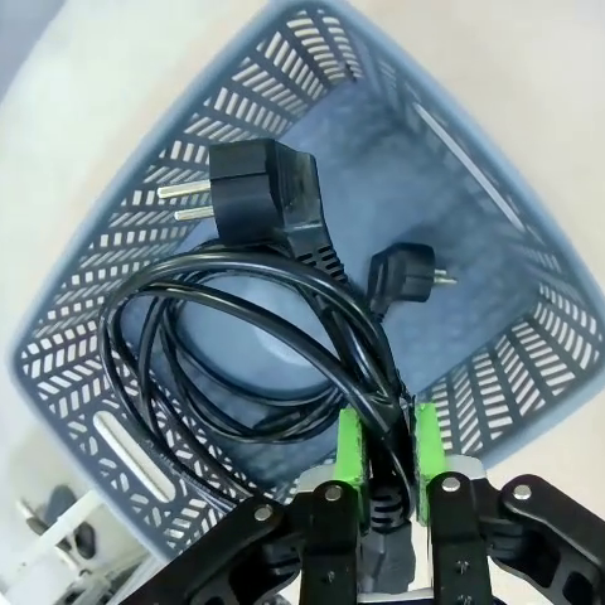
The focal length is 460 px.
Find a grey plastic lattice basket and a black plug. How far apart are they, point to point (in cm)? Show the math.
Grey plastic lattice basket: at (509, 347), depth ≈ 26.5 cm
Black plug: at (403, 274), depth ≈ 26.6 cm
Difference across the image ≈ 8.3 cm
Depth difference = 26.6 - 26.5 = 0.1 cm
Total distance = √(difference across the image² + depth difference²) = √(8.3² + 0.1²) = 8.3 cm
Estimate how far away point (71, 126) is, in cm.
137.2
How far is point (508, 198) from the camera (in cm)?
18.1
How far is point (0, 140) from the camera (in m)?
1.492
